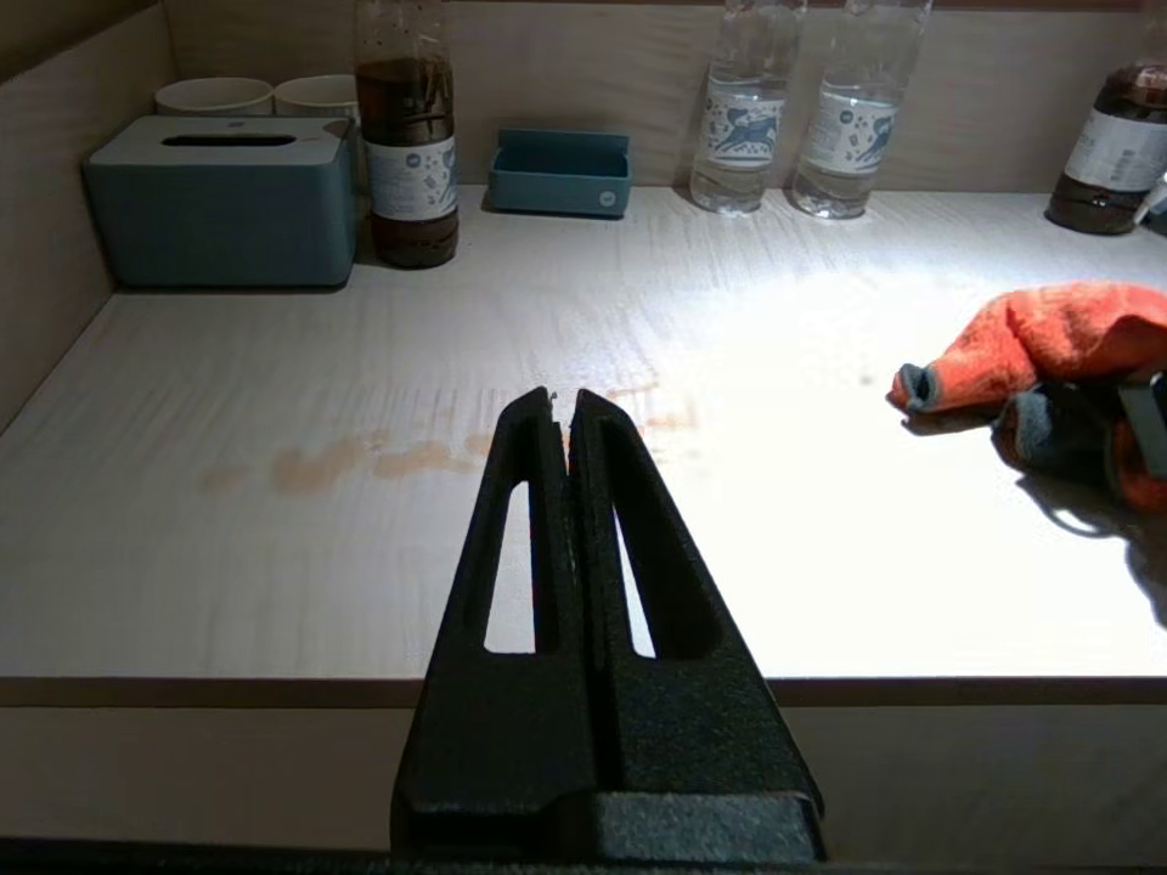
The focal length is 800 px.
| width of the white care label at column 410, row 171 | 5.8 centimetres |
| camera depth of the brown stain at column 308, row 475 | 40.2 centimetres |
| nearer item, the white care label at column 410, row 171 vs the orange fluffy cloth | The orange fluffy cloth |
